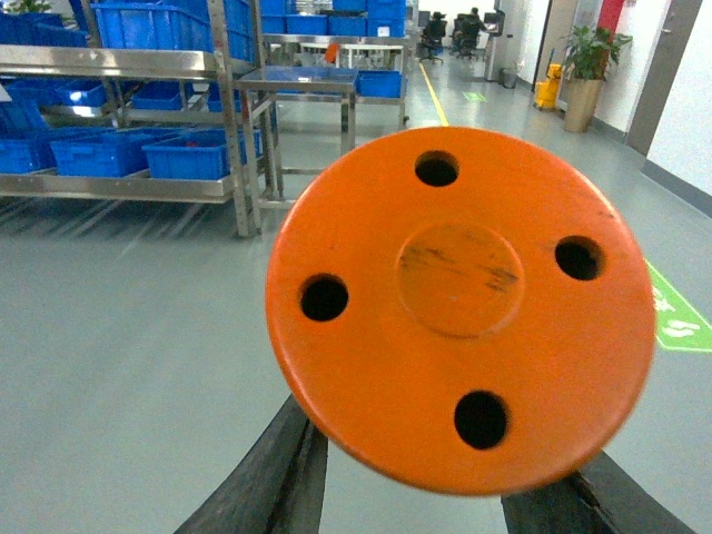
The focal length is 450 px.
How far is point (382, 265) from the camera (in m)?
0.081
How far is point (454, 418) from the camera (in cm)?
7.3
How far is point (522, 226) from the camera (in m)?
0.080
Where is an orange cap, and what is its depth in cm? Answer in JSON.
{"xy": [458, 306], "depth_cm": 7.7}
